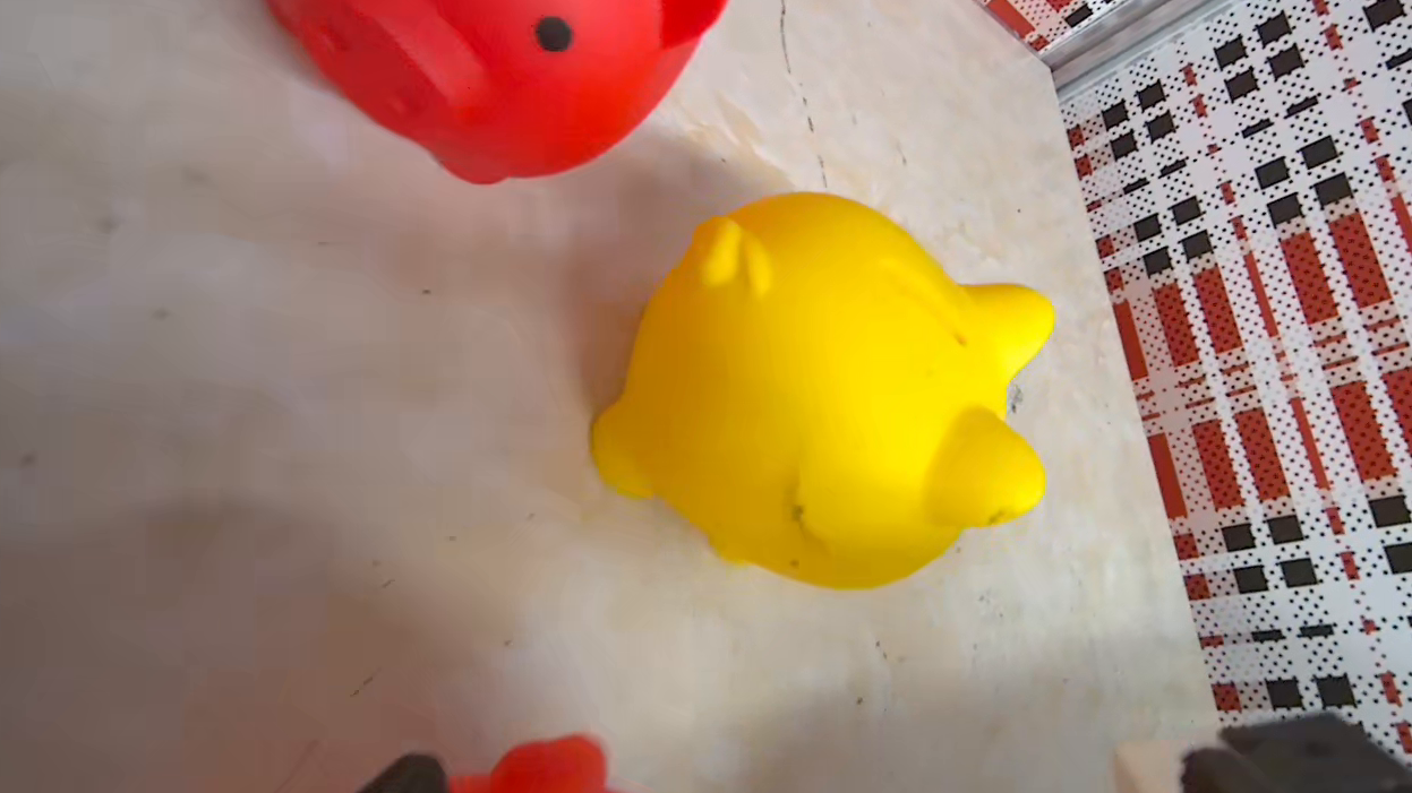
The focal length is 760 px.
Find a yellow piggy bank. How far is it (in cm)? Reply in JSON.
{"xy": [816, 385], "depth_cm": 19.0}
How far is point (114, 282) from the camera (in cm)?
16.0
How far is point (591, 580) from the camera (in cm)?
22.0
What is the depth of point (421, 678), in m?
0.180
